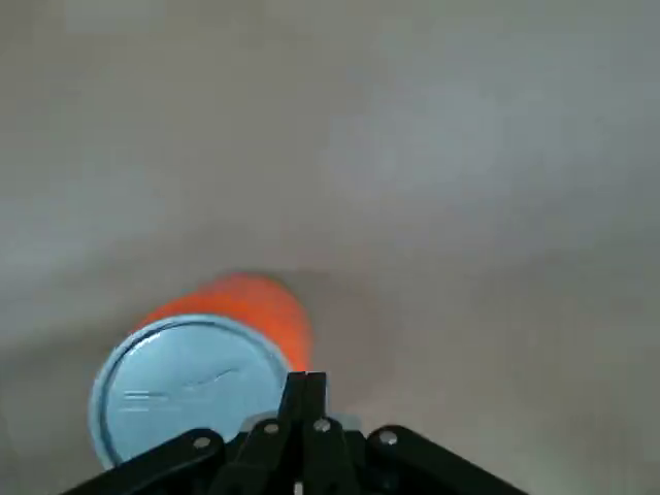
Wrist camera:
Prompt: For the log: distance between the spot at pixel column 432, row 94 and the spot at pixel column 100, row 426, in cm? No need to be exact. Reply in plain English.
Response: They're about 50 centimetres apart.

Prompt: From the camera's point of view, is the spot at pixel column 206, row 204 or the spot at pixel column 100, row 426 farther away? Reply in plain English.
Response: The spot at pixel column 206, row 204, by depth.

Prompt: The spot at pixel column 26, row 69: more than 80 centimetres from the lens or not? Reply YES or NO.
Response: NO

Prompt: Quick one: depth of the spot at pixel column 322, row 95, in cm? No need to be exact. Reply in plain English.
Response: The spot at pixel column 322, row 95 sits about 51 centimetres away.

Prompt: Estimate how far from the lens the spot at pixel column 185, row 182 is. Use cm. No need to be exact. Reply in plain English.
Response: Roughly 50 centimetres from the viewpoint.

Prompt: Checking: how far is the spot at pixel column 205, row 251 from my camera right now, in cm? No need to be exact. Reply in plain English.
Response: 51 centimetres.

